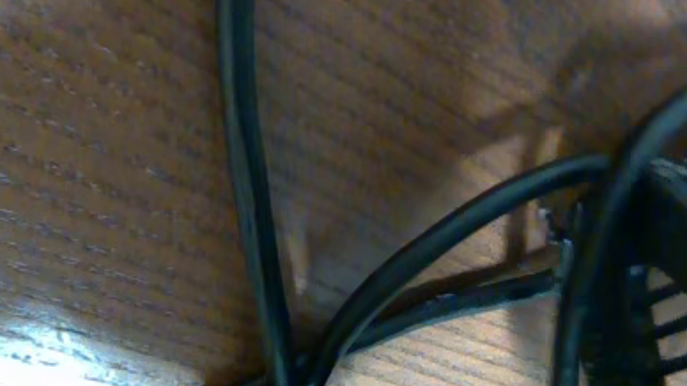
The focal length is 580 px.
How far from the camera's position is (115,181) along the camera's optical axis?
7.5cm

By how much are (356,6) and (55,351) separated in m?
0.066

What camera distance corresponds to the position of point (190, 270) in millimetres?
85

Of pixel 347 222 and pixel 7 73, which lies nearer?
pixel 7 73

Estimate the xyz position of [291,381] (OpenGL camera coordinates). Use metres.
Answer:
(-0.009, -0.031, -0.093)

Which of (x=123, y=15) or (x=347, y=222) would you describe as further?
(x=347, y=222)

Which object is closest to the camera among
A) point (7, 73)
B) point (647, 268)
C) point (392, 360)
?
point (7, 73)

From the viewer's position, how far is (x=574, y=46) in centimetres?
9.7

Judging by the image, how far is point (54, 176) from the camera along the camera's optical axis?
0.071 m

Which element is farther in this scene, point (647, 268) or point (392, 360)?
point (392, 360)

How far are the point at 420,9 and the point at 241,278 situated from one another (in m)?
0.048

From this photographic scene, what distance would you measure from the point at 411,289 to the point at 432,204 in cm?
1.6

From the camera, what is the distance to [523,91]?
0.097 meters

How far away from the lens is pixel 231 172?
81mm

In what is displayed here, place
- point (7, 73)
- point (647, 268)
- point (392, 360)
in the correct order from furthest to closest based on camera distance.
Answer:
point (392, 360), point (647, 268), point (7, 73)

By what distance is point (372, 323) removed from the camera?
0.103 metres

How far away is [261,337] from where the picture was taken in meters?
0.095

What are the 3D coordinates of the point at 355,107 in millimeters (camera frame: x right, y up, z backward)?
(1, 12, -85)

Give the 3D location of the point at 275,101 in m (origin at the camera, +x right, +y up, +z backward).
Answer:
(-0.010, 0.013, -0.080)

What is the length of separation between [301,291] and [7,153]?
0.048 metres

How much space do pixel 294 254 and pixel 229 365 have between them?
23 mm

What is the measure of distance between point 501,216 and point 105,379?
7.1 centimetres

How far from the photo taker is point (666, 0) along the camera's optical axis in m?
0.101
